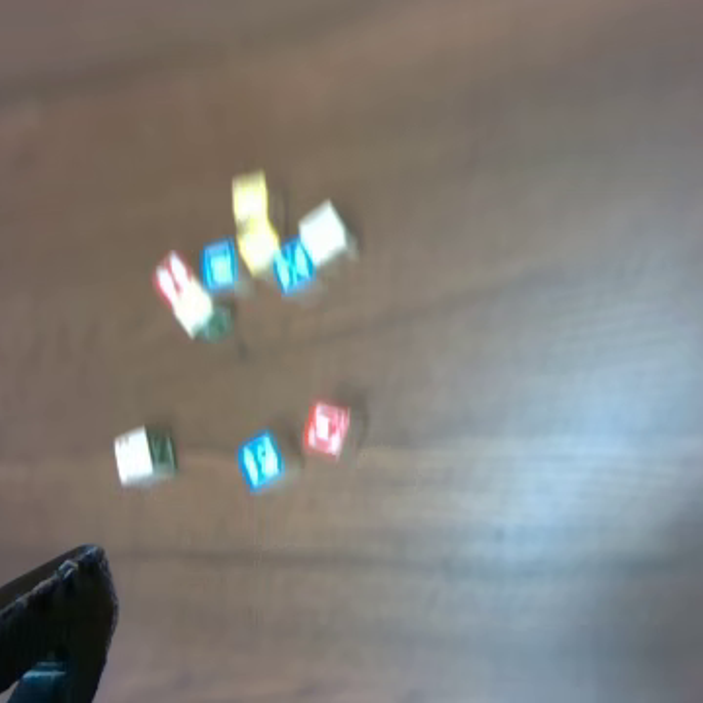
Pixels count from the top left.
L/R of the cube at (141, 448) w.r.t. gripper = left
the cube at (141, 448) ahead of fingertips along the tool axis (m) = 0.335
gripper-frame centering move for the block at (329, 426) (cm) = left 6.2 / down 15.9
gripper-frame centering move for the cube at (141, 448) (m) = left 0.213 / down 0.199
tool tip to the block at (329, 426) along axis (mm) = 303
